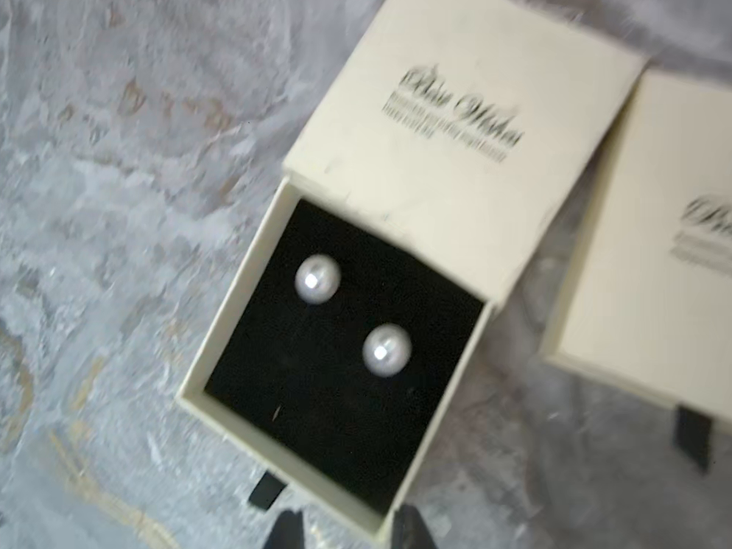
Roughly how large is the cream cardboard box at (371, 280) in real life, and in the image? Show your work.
Actual size: about 15.3 cm
Edges: (269, 468), (523, 5)
Size in pixels = sqrt((523 - 269)^2 + (468 - 5)^2) = 528 px
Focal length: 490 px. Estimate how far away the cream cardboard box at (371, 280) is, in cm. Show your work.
Depth = focal length * actual size / size in pixels = 490 * 15.3 / 528 = 14.2 cm
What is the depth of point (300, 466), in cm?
15.1
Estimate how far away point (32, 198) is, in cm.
22.0
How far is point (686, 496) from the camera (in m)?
0.148
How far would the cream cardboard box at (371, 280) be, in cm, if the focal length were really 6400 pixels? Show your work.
Depth = focal length * actual size / size in pixels = 6400 * 15.3 / 528 = 185.5 cm
